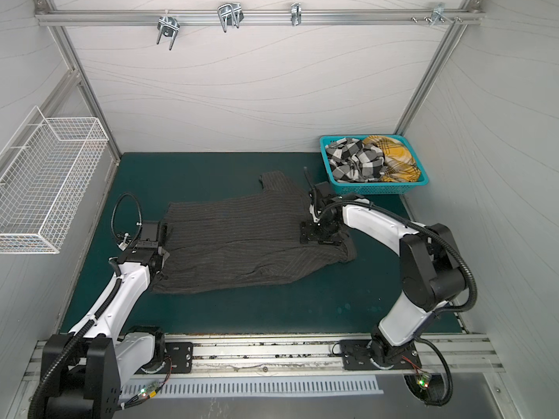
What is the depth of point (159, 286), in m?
0.862
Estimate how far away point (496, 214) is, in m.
0.755
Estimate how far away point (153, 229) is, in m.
0.688
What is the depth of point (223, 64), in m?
0.956
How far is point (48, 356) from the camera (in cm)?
40.0
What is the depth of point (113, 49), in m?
0.923
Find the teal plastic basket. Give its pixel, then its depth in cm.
(383, 164), 105.4 cm
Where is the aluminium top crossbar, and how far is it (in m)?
(41, 16), 0.788 m
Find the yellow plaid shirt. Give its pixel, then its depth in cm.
(400, 165), 105.3 cm
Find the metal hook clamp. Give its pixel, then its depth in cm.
(167, 25), 81.1 cm
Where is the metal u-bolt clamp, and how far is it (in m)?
(230, 14), 0.792 m
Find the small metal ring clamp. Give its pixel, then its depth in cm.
(296, 16), 80.5 cm
